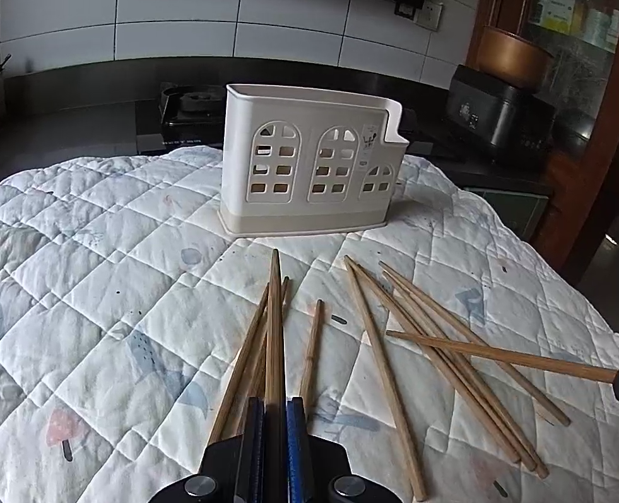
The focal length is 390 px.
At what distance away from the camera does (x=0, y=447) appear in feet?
0.517

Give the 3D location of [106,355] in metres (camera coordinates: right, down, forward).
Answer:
(-0.142, 0.069, 0.238)

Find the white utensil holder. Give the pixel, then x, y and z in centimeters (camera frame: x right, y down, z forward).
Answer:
(311,167), at (0.3, -8.2, 37.3)

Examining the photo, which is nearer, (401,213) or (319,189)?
(319,189)

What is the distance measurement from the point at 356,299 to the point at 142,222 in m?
0.233

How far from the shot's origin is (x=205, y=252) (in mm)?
355

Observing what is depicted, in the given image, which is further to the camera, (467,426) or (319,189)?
(319,189)

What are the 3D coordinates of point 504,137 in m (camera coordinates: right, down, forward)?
(0.535, -0.327, 0.947)

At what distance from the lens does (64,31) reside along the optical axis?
75.5 cm

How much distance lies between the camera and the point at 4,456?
0.154 meters

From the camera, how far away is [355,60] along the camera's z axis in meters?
1.147

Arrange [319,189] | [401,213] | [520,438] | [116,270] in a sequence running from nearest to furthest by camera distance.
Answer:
[520,438]
[116,270]
[319,189]
[401,213]

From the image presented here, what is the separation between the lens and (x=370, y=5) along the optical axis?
1047 mm

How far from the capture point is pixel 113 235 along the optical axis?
14.00 inches

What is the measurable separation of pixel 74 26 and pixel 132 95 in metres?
0.275

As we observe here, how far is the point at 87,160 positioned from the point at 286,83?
0.740 m

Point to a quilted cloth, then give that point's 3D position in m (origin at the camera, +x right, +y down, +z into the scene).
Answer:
(84, 293), at (-0.186, 0.030, 0.284)

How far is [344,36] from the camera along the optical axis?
3.563 ft

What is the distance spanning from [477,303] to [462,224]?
179 millimetres
